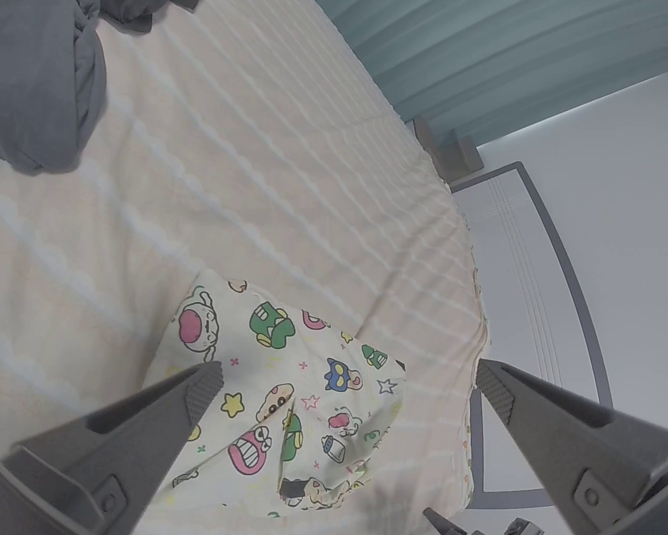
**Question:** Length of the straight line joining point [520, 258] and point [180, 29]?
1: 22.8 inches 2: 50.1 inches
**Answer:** 2

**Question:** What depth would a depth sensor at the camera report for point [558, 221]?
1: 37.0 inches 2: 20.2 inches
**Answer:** 1

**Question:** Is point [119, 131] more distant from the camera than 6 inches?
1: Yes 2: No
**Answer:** 1

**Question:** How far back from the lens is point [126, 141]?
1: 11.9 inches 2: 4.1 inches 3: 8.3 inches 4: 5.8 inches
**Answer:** 3

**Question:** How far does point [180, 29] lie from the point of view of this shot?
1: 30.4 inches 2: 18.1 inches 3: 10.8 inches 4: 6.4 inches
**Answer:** 3

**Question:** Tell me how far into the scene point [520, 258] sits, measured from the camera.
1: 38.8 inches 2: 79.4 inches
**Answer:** 1

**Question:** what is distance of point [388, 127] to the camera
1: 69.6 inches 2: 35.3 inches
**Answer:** 2

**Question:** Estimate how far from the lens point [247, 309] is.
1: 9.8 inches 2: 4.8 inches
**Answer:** 1

